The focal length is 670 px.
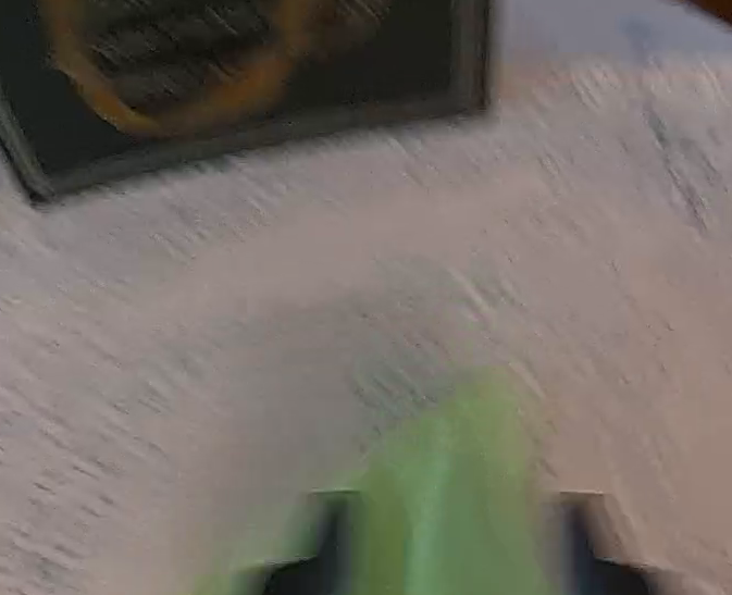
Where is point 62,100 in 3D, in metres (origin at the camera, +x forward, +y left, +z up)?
(0.293, 0.148, 0.095)

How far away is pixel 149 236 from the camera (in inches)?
13.12

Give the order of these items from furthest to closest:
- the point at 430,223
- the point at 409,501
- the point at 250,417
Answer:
1. the point at 430,223
2. the point at 250,417
3. the point at 409,501

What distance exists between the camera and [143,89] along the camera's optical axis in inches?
11.66

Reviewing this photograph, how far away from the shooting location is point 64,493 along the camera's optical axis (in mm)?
257

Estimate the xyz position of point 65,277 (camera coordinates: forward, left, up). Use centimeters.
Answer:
(32.4, 15.5, 1.2)

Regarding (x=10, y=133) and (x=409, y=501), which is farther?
(x=10, y=133)

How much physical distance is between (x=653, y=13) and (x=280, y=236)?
1.060ft

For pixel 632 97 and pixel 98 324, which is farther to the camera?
pixel 632 97

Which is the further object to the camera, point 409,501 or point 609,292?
point 609,292

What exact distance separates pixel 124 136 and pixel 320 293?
0.13m

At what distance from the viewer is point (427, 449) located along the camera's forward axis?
242 millimetres

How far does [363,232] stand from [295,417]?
99 millimetres

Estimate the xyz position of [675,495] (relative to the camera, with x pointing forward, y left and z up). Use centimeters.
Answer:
(23.4, -11.9, -7.7)

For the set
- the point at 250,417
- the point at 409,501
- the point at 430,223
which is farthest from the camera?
the point at 430,223

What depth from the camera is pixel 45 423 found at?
10.91 inches

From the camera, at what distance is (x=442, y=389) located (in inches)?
10.66

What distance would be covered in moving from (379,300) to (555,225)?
94mm

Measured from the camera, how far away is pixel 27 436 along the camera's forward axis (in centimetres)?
27.4

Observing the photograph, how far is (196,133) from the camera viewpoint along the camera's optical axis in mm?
324

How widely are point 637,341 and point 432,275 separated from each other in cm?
9.6

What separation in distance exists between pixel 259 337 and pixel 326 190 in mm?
90

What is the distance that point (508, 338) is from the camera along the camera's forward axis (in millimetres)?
282
